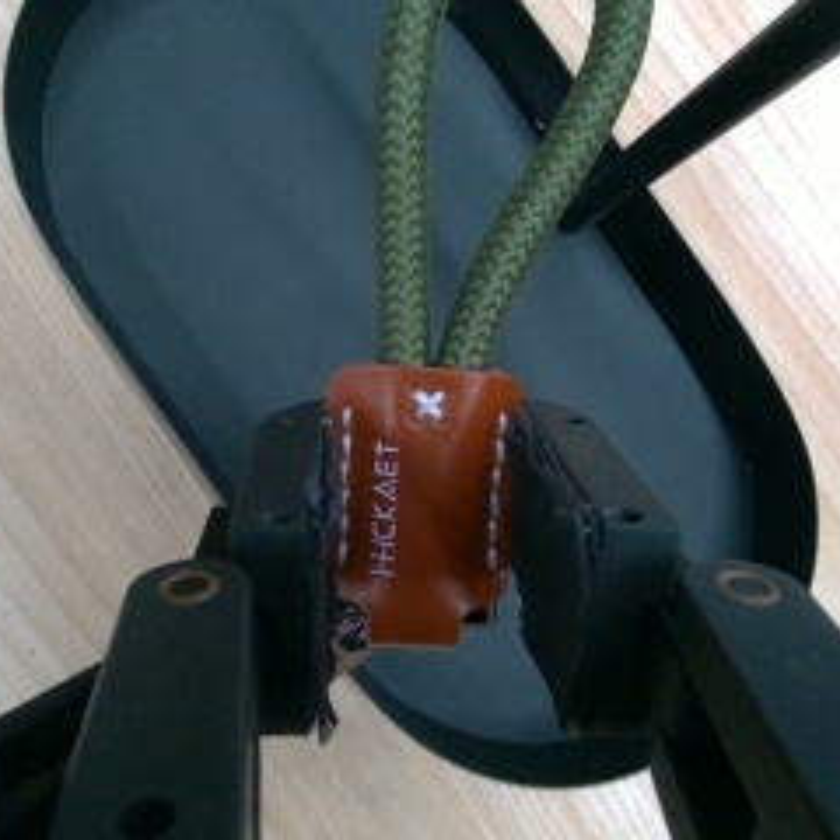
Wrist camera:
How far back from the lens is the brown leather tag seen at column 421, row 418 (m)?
Somewhere near 0.084 m.

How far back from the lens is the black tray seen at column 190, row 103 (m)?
Somewhere near 0.242 m.

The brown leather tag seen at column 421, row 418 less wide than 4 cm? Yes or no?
Yes.

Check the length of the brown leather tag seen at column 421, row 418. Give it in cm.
Probably 3.1 cm.

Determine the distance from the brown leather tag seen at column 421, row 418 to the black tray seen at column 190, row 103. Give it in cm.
Around 19.7 cm, point to point.

